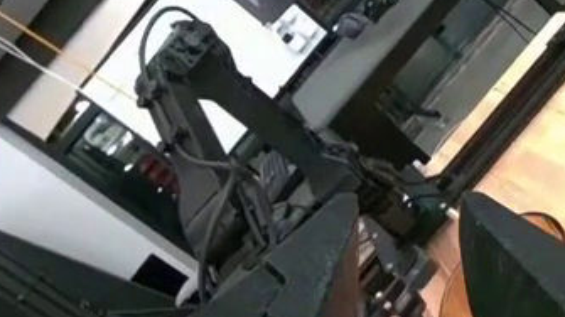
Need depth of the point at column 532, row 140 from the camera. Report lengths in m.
0.66 meters.
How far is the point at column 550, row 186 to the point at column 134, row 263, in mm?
3242 millimeters.
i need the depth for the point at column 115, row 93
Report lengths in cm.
321 centimeters.
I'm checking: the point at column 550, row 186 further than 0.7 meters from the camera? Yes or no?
No.
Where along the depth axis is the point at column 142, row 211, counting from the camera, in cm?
370 centimeters.
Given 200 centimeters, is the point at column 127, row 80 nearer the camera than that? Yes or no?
No.
